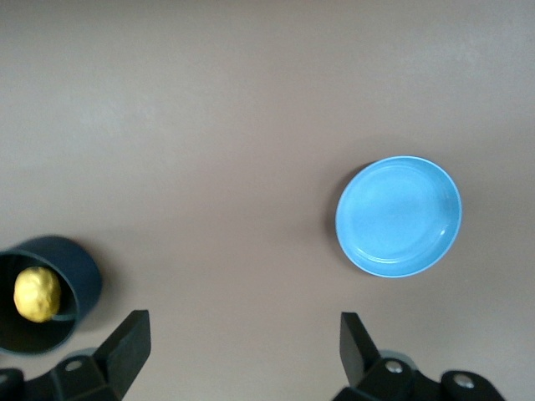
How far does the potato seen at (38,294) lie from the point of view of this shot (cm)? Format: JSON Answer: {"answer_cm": 49.1}
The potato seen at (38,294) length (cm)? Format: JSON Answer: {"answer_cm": 8.7}
